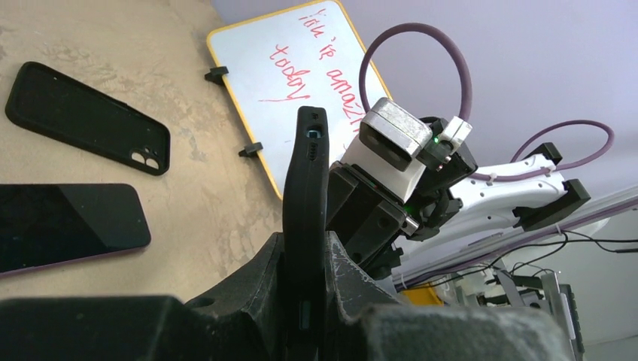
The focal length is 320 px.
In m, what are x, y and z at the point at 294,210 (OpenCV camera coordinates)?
(-0.008, 0.008, 0.093)

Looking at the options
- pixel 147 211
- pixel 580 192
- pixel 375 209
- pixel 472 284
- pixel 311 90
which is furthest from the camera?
pixel 472 284

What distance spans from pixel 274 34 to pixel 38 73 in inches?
15.30

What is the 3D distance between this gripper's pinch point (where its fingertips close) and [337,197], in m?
0.087

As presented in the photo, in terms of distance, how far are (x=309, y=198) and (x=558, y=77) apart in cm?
76.8

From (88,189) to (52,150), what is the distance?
0.158 feet

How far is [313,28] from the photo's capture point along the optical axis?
623mm

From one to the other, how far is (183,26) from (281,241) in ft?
1.951

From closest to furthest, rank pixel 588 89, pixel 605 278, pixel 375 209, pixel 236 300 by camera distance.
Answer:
pixel 236 300, pixel 375 209, pixel 588 89, pixel 605 278

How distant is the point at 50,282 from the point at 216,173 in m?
0.250

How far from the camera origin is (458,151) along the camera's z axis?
0.895ft

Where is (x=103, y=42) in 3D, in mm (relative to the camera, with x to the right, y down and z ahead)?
(-277, -177, 402)

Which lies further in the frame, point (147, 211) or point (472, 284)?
point (472, 284)

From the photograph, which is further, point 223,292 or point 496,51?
point 496,51

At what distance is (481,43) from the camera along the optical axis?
0.660m

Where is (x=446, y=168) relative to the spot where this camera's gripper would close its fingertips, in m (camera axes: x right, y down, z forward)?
(0.115, -0.039, 0.134)

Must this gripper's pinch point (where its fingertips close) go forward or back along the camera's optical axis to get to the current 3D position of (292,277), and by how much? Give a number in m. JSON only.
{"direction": "back", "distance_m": 0.052}

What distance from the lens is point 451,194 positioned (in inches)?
14.87

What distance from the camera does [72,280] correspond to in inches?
10.29

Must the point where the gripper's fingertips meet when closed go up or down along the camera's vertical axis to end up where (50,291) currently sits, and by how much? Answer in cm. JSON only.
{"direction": "down", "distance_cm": 5.8}

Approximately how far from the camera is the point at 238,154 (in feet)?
1.786

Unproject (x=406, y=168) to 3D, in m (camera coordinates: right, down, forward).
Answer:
(0.058, -0.010, 0.226)

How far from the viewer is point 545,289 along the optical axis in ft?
2.548

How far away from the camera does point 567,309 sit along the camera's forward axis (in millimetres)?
613

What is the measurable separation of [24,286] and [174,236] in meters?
0.140

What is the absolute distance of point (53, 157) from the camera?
11.46 inches
